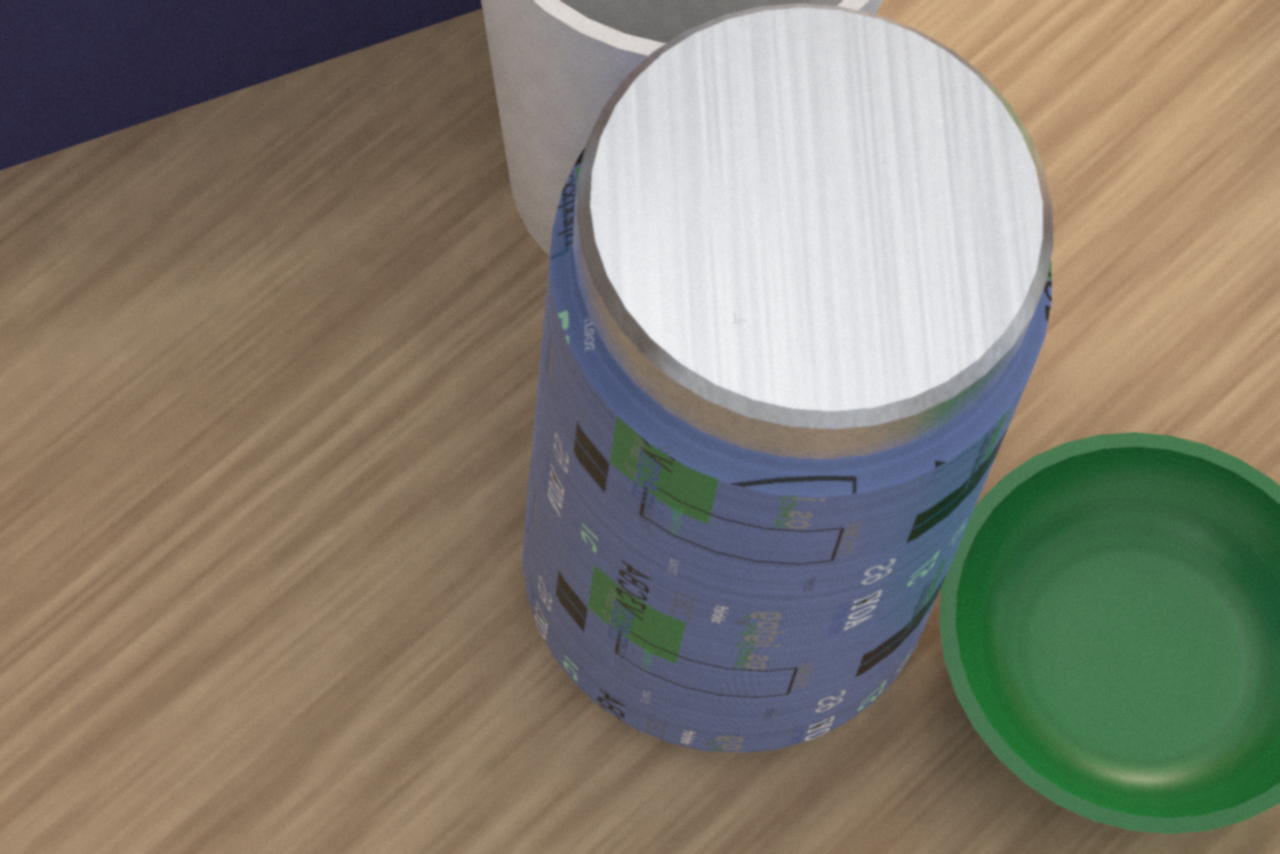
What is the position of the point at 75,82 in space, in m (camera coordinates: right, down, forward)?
(-0.109, -0.066, 0.625)

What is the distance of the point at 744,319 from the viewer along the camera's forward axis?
1.558 ft

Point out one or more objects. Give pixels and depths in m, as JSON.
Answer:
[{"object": "bowl", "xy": [1125, 631], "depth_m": 0.614}]

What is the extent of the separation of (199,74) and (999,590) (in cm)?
18.7

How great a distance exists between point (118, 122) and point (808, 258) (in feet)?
0.697

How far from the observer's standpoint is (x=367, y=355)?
631 mm

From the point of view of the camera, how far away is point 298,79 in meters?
0.655

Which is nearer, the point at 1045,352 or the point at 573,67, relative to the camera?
the point at 573,67

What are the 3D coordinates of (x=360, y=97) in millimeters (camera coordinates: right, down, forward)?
(-57, -67, 655)

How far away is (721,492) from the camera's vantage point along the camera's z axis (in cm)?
49.0

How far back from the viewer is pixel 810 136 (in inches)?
19.22

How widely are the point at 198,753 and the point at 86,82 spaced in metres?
0.133

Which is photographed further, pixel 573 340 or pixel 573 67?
pixel 573 67

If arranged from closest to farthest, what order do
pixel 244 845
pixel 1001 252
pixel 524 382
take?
pixel 1001 252, pixel 244 845, pixel 524 382

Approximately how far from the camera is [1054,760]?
0.599 meters

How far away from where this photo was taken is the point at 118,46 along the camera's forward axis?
620mm

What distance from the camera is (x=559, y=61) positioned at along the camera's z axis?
1.811ft

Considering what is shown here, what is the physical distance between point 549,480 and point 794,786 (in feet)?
0.300
